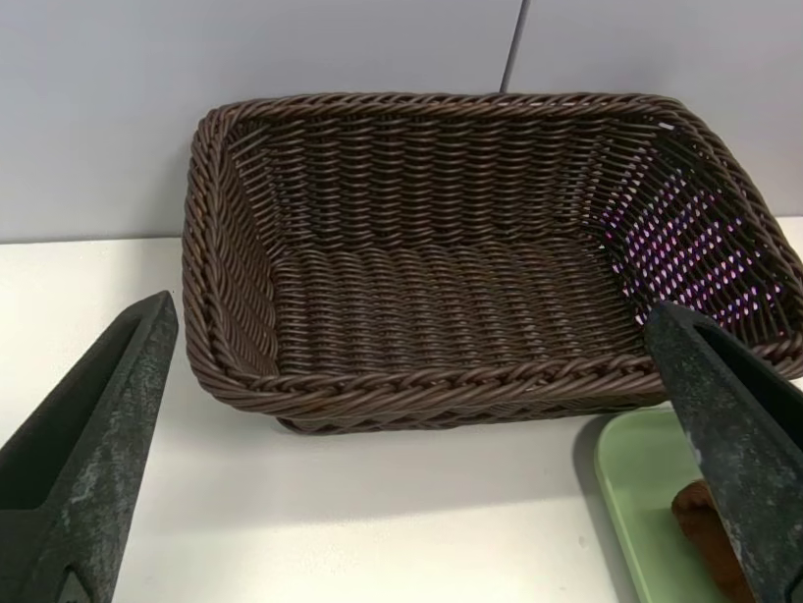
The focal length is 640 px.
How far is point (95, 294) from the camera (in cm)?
40.3
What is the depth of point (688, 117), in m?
0.37
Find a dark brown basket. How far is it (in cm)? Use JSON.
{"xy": [442, 240], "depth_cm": 42.6}
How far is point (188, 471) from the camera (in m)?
0.34
